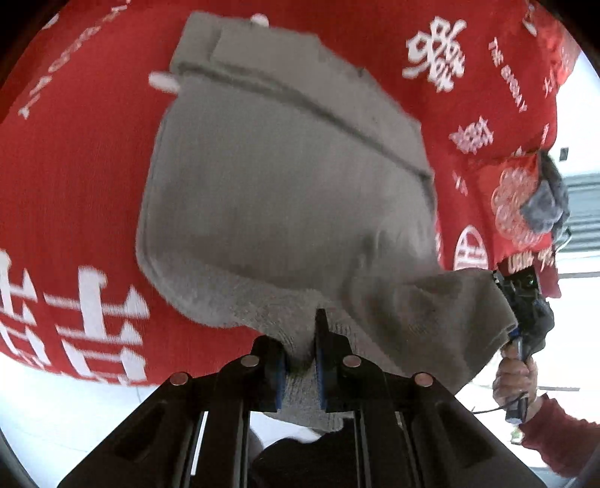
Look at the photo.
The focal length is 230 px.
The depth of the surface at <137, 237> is 13.3 centimetres.
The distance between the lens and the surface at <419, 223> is 32.3 centimetres.
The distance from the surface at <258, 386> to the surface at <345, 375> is 3.1 centimetres.
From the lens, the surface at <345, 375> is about 7.4 centimetres away.
